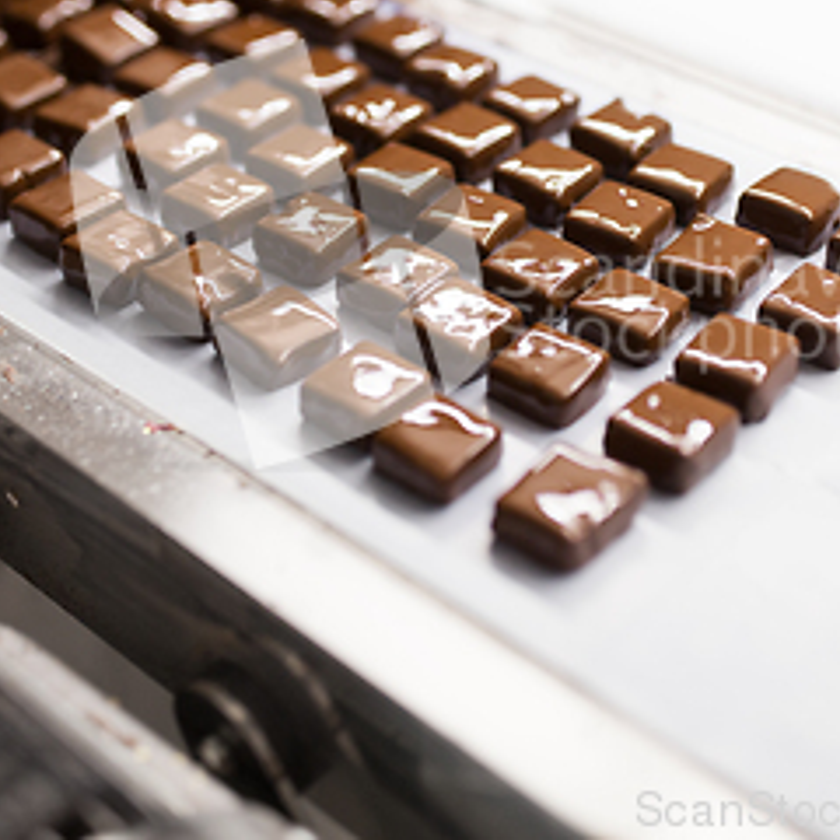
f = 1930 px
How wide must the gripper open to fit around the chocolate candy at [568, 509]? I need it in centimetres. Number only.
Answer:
2.9
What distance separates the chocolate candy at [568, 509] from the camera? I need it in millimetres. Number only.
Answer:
347
